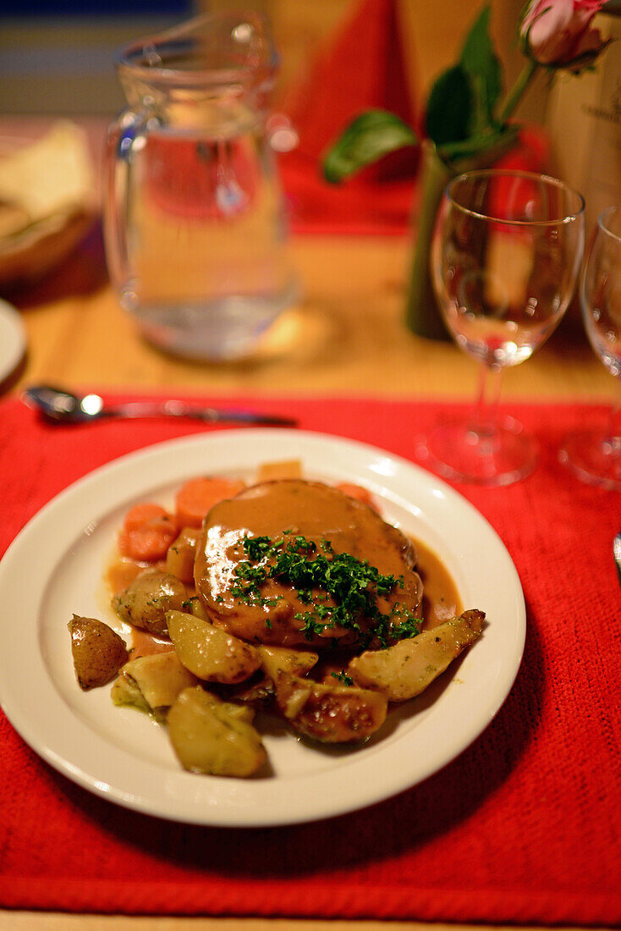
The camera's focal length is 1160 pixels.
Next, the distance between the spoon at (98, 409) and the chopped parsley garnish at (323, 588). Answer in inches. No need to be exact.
9 in

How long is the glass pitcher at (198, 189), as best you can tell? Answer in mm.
207 mm

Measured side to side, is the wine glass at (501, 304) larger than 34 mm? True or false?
True

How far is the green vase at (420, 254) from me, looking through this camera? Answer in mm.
741 mm

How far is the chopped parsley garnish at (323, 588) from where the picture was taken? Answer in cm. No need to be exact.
51 cm

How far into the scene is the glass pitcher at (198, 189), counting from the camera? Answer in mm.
708 mm

